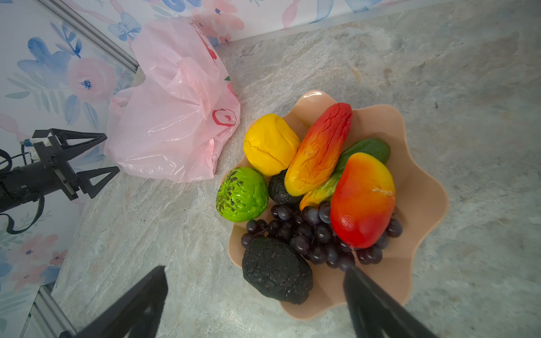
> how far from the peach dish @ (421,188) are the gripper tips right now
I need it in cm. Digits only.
19.0
